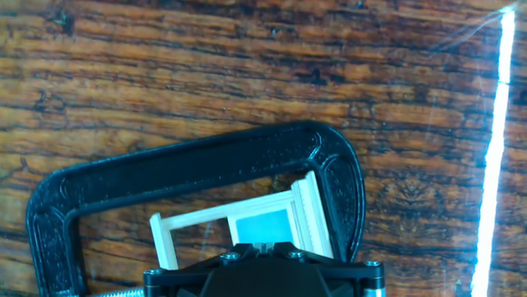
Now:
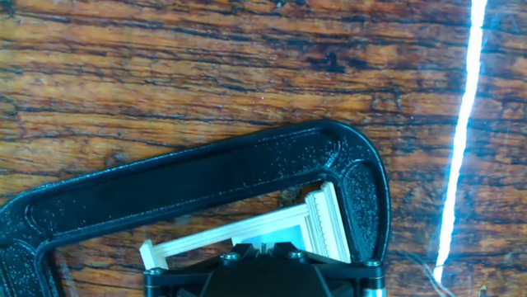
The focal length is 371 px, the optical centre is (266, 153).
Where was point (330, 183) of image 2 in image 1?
[312, 172]
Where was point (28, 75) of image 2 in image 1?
[76, 79]
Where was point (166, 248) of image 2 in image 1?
[172, 221]
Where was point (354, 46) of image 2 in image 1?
[334, 64]
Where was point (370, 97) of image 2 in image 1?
[348, 106]
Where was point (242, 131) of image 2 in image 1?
[241, 129]
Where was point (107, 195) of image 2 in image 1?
[127, 175]
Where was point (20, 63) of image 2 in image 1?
[72, 70]
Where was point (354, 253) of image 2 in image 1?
[332, 234]
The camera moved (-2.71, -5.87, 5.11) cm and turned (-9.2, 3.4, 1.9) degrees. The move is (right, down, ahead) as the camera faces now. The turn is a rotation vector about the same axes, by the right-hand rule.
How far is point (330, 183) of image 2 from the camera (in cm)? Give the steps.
Match in image 1: (312, 172)
Lens distortion: small
Without the rotation = (312, 172) rotated by (9.2, -3.4, -1.9) degrees = (290, 111)
Shift in y = 111 - 183 = -72 px
Pixels from centre = 111 - 153 = -42 px
Depth = (focal length * move down - pixels from centre * move ahead) / shift = (371 * (-5.87) - (-42) * 5.11) / (-72) = (-2177.77 - (-214.62)) / (-72) = -1963.15 / (-72) = 27.3 cm
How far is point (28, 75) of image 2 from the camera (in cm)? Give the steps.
Match in image 1: (76, 79)
Lens distortion: small
Without the rotation = (76, 79) rotated by (9.2, -3.4, -1.9) degrees = (34, 18)
Shift in y = 18 - 75 = -57 px
Pixels from centre = 18 - 153 = -135 px
Depth = (focal length * move down - pixels from centre * move ahead) / shift = (371 * (-5.87) - (-135) * 5.11) / (-57) = (-2177.77 - (-689.85)) / (-57) = -1487.92 / (-57) = 26.1 cm
